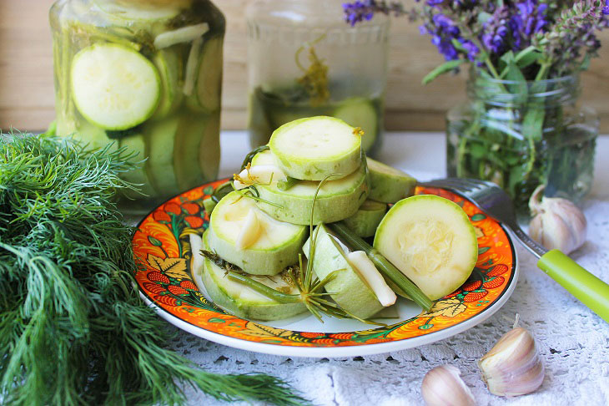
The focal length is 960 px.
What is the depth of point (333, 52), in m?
0.688
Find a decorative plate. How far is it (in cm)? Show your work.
Pixel: (306, 330)
Opposite edges: (136, 280), (503, 303)
Span in pixels = √((503 - 136)² + (303 - 280)²) = 368 px
Actual span ≈ 18.2 cm
Depth = focal length × actual span / span in pixels = 960 × 18.2 / 368 = 47.5 cm
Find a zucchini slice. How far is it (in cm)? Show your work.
Pixel: (304, 191)
Opposite edges: (259, 194), (365, 197)
Span in pixels = √((365 - 259)² + (197 - 194)²) = 106 px
Actual span ≈ 5.4 cm
Depth = focal length × actual span / span in pixels = 960 × 5.4 / 106 = 48.9 cm
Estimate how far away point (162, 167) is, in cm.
59.5
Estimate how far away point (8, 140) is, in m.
0.532
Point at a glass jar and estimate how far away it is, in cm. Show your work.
Pixel: (524, 138)
Opposite edges: (447, 119), (594, 153)
Span in pixels = √((594 - 447)² + (153 - 119)²) = 151 px
Actual span ≈ 9.8 cm
Depth = focal length × actual span / span in pixels = 960 × 9.8 / 151 = 62.3 cm
